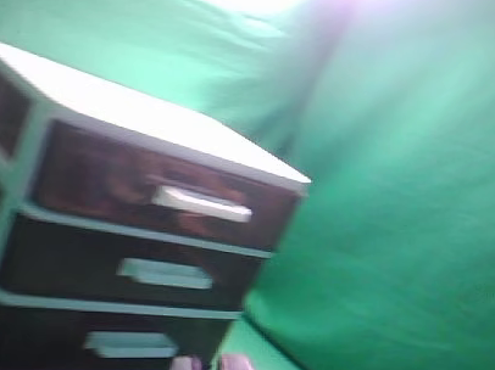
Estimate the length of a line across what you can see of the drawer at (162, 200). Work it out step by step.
True size ~ 7.8 cm
Edges: (154, 229), (175, 158)
Size in the image = sqrt((175 - 154)**2 + (229 - 158)**2) = 74 px
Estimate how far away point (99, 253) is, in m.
0.605
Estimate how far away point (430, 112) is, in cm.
80.3
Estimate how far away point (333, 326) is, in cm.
91.0
